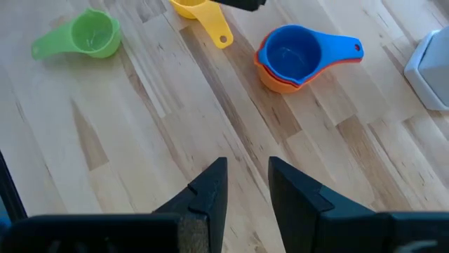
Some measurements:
Input: Please state the horizontal and vertical adjustment that aligns the gripper's axis with the yellow cup seen at <205, 13>. Answer in inches.
Output: 1.8in left and 3.7in up to line up with the yellow cup seen at <205, 13>.
Input: Determine the axial distance between the fingertips and the yellow cup seen at <205, 13>. Answer in inches.
Output: Approx. 10.3in.
Input: how far the blue measuring cup seen at <299, 50> from gripper fingers
Answer in inches.
Output: 10.3in in a straight line.
Input: How far are you from the green cup seen at <89, 36>? Measure from the fingertips. Answer in inches.
Output: Something like 14.2in.
